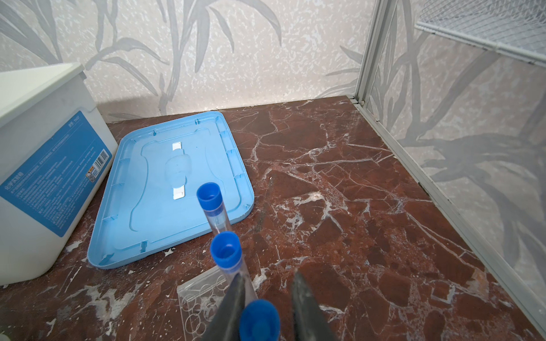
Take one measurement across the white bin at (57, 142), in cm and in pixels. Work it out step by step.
Real size ≈ 30.9 cm
Edges: (58, 64), (58, 254)
Size in the image = 254 − 64 = 190 px
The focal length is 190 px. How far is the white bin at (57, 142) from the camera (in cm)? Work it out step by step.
Distance = focal length × real size / size in the image = 190 × 30.9 / 190 = 30.9 cm
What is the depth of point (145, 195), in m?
0.346
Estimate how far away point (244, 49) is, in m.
0.506
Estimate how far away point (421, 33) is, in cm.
38.1
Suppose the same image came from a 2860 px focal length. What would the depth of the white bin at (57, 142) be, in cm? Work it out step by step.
Distance = focal length × real size / size in the image = 2860 × 30.9 / 190 = 465.1 cm
